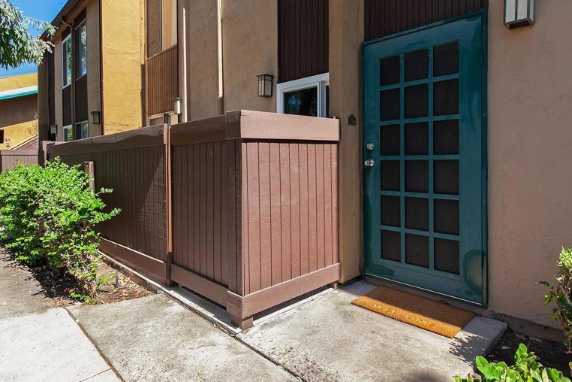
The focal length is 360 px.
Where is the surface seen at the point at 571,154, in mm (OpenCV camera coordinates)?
(2124, -278, 2731)

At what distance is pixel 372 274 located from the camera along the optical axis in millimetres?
3979

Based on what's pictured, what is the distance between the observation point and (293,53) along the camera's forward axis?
468cm

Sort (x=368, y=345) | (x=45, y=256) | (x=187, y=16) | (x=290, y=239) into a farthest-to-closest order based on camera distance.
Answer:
1. (x=187, y=16)
2. (x=45, y=256)
3. (x=290, y=239)
4. (x=368, y=345)

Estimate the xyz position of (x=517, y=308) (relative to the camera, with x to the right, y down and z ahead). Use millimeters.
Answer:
(1860, 935, 3032)

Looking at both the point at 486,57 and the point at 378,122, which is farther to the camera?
the point at 378,122

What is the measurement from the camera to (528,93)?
289cm

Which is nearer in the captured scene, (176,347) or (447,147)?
(176,347)

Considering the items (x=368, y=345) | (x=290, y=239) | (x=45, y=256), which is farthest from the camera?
(x=45, y=256)

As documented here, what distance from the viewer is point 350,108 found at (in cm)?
381

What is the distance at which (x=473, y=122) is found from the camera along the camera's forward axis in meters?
3.15

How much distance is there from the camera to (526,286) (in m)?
2.97

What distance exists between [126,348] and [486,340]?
267 centimetres

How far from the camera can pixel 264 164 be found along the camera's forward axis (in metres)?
3.04

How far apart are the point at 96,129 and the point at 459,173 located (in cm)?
878

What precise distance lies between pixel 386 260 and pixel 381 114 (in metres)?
1.52

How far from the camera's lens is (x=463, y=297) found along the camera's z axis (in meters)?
3.33

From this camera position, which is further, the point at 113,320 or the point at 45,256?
the point at 45,256

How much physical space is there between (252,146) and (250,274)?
1.04m

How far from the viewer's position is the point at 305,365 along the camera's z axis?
2516 mm

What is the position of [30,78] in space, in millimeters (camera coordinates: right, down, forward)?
(-16196, -7128, 22184)

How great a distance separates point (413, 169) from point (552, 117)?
1.18 meters

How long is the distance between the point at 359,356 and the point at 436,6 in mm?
3132
